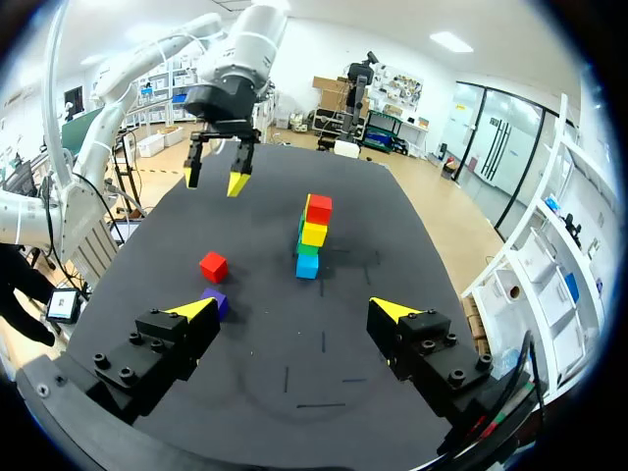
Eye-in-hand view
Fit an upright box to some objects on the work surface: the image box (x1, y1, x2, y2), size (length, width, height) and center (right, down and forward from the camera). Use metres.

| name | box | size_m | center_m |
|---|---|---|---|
| blue cube | [296, 254, 319, 280] | [0.030, 0.022, 0.031] | [-0.012, 0.052, 0.321] |

